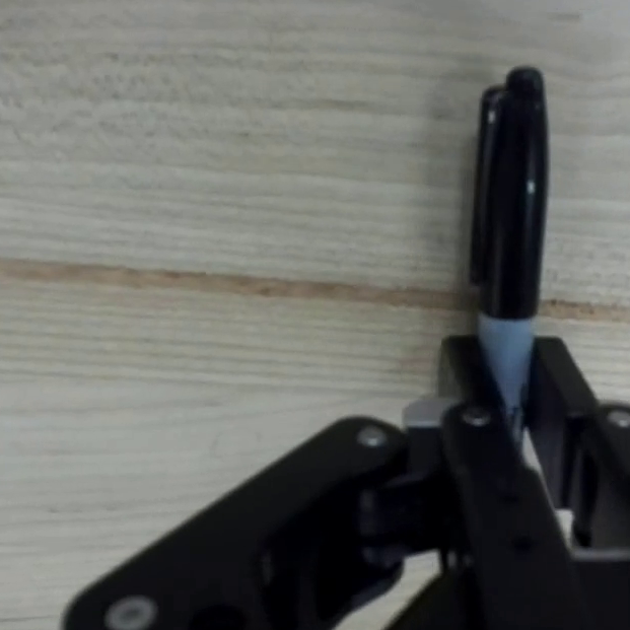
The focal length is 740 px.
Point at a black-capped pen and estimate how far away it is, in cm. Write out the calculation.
Location: (515, 199)
Opposite edges: (471, 251), (541, 256)
Apparent size = sqrt((541 - 471)^2 + (256 - 251)^2) = 70 px
Actual size ≈ 1.5 cm
Distance from the camera = focal length * actual size / apparent size = 740 * 1.5 / 70 = 15.9 cm
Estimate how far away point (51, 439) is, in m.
0.17
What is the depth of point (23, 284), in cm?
15.6
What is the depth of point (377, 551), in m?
0.12
